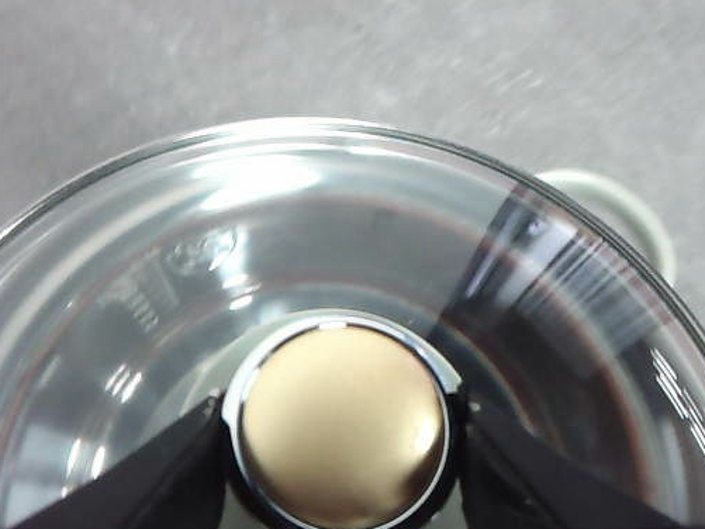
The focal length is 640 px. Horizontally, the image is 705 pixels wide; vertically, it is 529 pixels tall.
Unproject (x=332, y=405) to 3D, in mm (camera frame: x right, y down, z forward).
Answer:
(-3, 24, 110)

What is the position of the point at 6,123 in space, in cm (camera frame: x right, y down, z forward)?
(-21.0, -8.6, 38.8)

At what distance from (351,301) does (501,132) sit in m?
0.239

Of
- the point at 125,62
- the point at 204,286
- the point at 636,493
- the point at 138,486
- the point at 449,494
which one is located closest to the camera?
the point at 138,486

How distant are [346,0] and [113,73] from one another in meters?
0.164

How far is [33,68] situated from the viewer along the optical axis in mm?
405

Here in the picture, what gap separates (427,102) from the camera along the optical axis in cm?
41.6

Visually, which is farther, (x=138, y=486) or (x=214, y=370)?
(x=214, y=370)

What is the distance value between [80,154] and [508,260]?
0.286 m

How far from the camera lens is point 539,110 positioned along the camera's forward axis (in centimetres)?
41.8

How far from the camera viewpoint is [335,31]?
434mm

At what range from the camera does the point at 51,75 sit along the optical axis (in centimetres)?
40.3

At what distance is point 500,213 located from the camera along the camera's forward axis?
0.644 feet

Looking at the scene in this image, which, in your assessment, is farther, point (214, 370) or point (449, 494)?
point (214, 370)

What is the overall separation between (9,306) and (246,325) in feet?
0.230

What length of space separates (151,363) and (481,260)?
0.111m

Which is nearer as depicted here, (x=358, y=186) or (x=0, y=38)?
(x=358, y=186)

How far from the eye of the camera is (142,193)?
0.608 feet

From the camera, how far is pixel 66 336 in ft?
0.613

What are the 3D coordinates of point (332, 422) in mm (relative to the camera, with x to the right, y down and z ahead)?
(-3, 27, 108)

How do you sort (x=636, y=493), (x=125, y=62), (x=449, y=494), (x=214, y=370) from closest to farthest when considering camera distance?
1. (x=449, y=494)
2. (x=214, y=370)
3. (x=636, y=493)
4. (x=125, y=62)

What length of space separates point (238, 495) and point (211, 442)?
10 mm

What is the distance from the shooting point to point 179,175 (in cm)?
18.8
